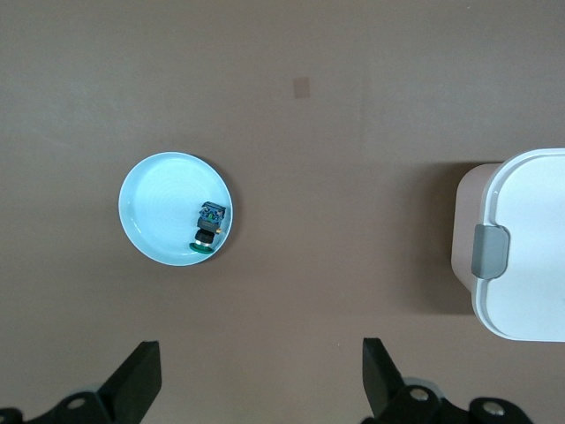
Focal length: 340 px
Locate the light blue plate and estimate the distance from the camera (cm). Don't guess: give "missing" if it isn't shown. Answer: (168, 208), 56 centimetres
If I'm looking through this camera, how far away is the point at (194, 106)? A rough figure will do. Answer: 53 centimetres
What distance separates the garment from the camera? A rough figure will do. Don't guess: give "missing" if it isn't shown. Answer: missing
